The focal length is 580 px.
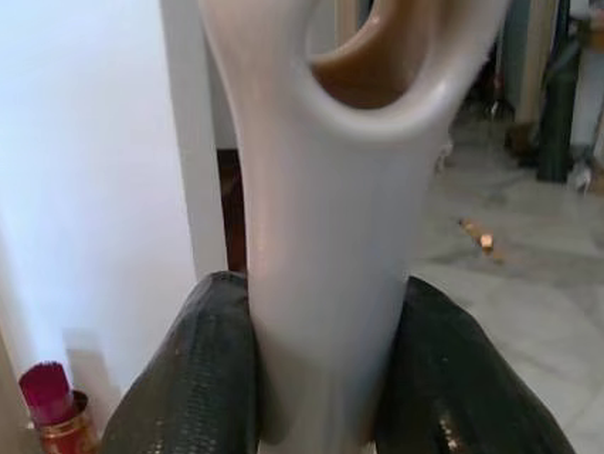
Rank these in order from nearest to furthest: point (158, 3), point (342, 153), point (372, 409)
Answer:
point (342, 153) → point (372, 409) → point (158, 3)

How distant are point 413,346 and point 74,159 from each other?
904 millimetres

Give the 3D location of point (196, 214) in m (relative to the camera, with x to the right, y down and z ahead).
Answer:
(-0.167, -0.018, 0.911)

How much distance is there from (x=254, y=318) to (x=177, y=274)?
0.884m

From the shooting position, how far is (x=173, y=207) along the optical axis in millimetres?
890

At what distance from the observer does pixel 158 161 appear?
0.866 m

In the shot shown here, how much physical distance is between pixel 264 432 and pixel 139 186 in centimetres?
84.4

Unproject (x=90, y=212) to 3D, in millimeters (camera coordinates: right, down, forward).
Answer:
(-343, -24, 921)

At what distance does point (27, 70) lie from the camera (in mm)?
851

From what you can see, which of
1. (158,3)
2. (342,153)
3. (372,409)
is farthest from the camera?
(158,3)

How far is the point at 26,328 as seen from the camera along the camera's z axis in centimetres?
106.0

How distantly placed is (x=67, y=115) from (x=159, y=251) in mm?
250

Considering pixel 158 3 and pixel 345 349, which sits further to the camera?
pixel 158 3

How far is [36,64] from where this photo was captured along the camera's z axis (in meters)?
0.846

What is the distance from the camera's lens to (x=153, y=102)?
0.835m

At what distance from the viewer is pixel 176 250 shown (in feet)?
3.008

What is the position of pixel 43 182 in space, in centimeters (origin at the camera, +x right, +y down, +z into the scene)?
(-41.9, -7.2, 91.7)

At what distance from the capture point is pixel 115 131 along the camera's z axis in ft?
2.822

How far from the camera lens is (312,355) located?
2.87 inches

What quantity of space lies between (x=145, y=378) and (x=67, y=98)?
2.883 feet

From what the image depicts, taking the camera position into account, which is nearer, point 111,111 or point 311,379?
point 311,379

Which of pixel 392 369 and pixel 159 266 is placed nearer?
pixel 392 369

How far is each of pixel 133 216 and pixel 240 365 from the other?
0.879 m
